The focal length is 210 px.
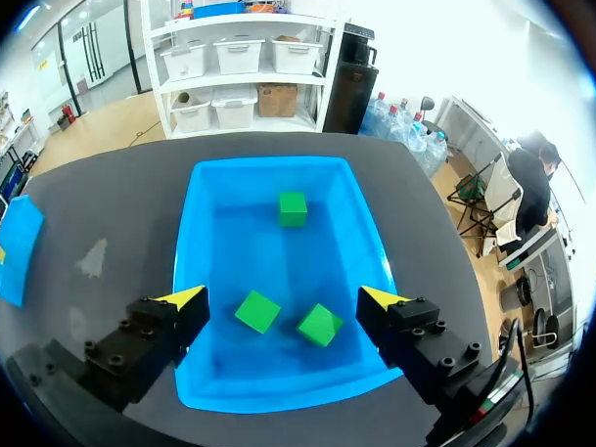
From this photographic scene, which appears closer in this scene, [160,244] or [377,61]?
[160,244]

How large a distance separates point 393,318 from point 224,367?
0.17m

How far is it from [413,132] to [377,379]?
4.611 ft

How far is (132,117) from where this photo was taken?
160.2 cm

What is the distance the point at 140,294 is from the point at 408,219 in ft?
1.24

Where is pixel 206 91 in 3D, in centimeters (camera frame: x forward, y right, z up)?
(113.2, -64.1, 92.8)

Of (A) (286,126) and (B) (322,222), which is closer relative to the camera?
(B) (322,222)

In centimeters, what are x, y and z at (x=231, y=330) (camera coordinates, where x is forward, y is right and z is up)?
(17.8, -6.5, -10.6)

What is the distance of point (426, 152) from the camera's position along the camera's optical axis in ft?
3.86

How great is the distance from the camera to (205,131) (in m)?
1.24

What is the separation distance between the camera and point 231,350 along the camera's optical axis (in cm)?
16.6

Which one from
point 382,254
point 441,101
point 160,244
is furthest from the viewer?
point 441,101

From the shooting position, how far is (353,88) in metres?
1.18

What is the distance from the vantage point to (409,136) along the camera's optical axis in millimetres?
1126

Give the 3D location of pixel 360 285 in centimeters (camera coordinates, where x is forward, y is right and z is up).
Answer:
(19.2, 6.2, -6.1)

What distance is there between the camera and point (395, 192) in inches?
12.31

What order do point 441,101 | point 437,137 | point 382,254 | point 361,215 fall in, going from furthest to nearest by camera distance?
point 441,101 → point 437,137 → point 361,215 → point 382,254

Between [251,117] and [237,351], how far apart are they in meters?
1.37

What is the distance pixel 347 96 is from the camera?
1.23 meters

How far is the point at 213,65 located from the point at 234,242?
4.637 ft

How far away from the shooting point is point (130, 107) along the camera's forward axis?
1756 millimetres

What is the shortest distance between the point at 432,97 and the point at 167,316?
2314 mm
